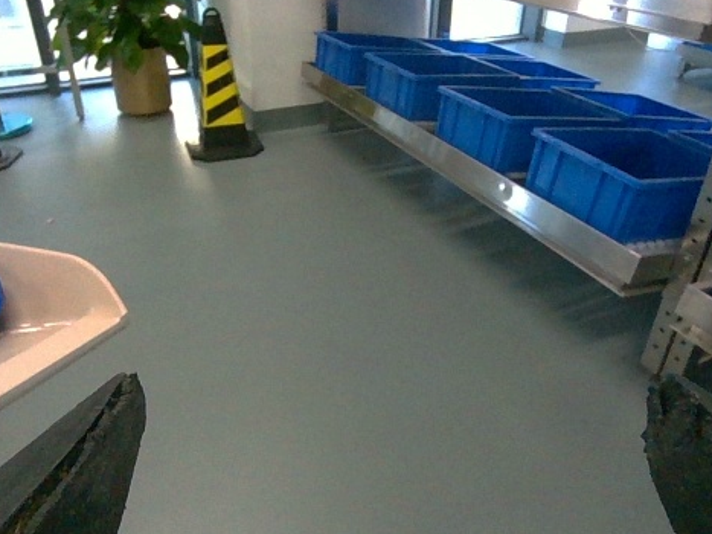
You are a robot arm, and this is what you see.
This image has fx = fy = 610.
[request] depth from camera for the shelf at (491, 194)
Use a full sentence.
[reply] The distance between the lens and the shelf at (491, 194) is 1.69 m.
[request] i need the depth for the surface at (470, 148)
Use a full sentence.
[reply] From where the picture was taken, the surface at (470, 148) is about 1.79 m away.
[request] Please tell me the depth of the surface at (543, 238) as seen from the camera. Use a full sentence.
[reply] The estimated depth of the surface at (543, 238) from the camera is 1.55 m.
[request] Is the distance from the camera to the surface at (96, 504) greater than the distance to the surface at (407, 95)?
[reply] no
[request] Seen from the camera, which is farther off, the surface at (359, 109) or the surface at (48, 322)? Use a full sentence.
[reply] Of the surface at (359, 109) and the surface at (48, 322), the camera is farther from the surface at (359, 109).
